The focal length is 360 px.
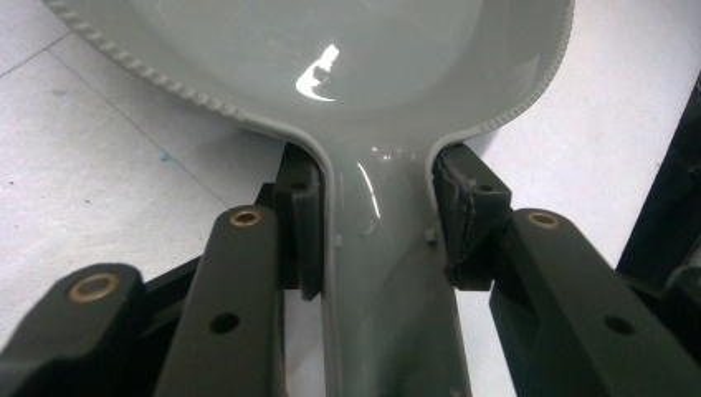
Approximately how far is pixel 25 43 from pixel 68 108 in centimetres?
2.1

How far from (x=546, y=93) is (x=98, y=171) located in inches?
6.73

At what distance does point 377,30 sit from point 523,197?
8.5 centimetres

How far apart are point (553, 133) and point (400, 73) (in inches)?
3.01

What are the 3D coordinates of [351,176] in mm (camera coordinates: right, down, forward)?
(0, -6, 96)

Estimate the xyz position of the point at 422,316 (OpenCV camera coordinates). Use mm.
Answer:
(17, 27, 84)

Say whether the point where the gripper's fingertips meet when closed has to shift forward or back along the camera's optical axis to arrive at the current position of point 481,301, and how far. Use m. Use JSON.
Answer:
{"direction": "forward", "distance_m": 0.019}

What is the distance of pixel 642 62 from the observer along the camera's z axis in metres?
0.184

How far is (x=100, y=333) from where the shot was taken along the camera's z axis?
50 millimetres

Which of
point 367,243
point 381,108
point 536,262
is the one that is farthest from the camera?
point 381,108

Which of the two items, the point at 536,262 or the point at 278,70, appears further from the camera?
the point at 278,70

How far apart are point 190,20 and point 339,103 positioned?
0.162 feet

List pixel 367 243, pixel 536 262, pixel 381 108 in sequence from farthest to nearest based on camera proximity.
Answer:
pixel 381 108
pixel 367 243
pixel 536 262

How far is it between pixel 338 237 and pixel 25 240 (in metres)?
0.079

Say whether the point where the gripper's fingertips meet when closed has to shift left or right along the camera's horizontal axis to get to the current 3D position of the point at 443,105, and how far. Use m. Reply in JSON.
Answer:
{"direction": "right", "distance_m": 0.027}

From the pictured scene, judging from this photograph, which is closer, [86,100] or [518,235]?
[518,235]

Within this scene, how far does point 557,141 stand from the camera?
0.504 feet

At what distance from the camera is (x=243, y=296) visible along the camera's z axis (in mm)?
57

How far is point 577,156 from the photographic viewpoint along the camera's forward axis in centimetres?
15.6

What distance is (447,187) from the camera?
0.290 feet

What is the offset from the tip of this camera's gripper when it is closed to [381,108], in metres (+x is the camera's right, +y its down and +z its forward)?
(0.005, -0.026, 0.012)

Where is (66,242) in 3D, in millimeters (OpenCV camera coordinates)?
(-74, 11, 92)

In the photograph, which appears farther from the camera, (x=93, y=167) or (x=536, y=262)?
(x=93, y=167)

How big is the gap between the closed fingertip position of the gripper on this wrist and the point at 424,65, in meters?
0.055

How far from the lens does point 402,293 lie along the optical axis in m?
0.086

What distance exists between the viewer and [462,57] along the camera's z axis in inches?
5.42

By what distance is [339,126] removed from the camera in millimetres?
109
